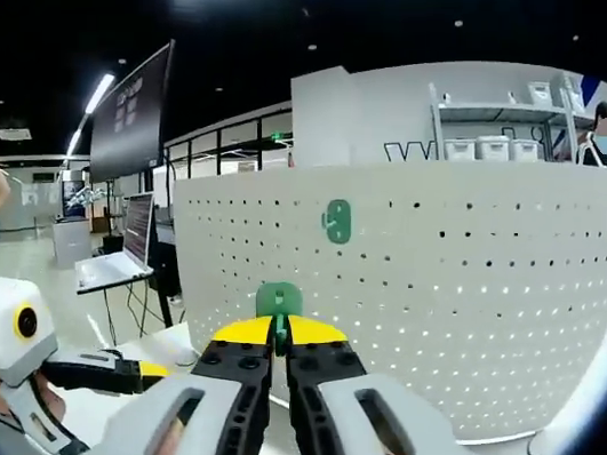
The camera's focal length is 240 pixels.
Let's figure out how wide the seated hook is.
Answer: Approx. 3.1 cm.
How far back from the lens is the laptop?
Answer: Approx. 76.6 cm.
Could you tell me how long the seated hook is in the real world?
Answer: Approx. 4.6 cm.
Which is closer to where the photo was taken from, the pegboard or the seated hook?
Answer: The pegboard.
